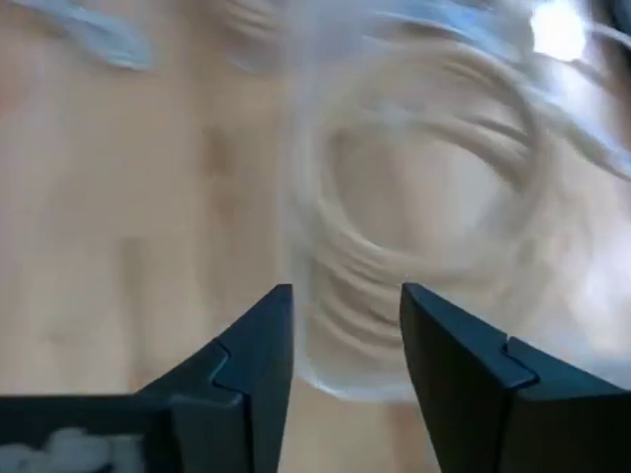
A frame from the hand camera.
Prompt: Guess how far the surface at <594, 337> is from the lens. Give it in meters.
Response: 0.284 m

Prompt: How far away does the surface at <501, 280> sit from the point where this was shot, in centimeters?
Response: 20.8 cm

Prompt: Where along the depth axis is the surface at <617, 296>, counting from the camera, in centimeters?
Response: 29.6 cm

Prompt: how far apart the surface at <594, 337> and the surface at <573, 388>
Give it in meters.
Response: 0.273 m

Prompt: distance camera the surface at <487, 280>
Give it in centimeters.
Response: 20.8 cm

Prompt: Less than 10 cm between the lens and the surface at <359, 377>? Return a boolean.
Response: false

